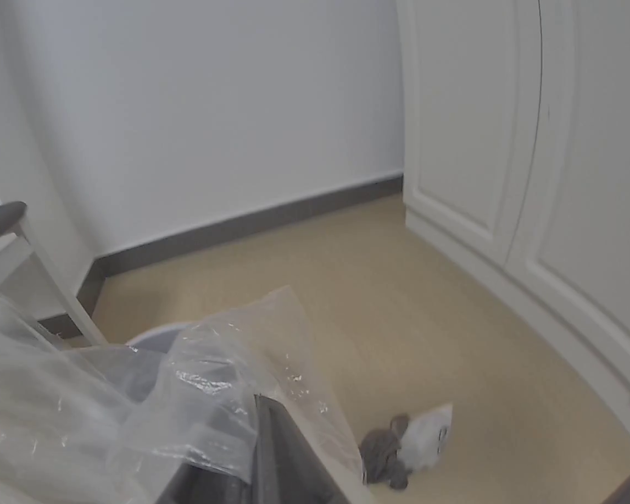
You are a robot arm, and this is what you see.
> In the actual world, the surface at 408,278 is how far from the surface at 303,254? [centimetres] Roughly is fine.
32 cm
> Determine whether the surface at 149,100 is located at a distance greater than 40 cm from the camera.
Yes
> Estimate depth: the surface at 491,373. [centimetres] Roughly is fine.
50 cm
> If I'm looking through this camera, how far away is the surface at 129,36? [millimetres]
538 mm
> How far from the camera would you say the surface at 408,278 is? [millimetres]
752 mm
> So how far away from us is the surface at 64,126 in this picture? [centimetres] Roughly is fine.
56 cm
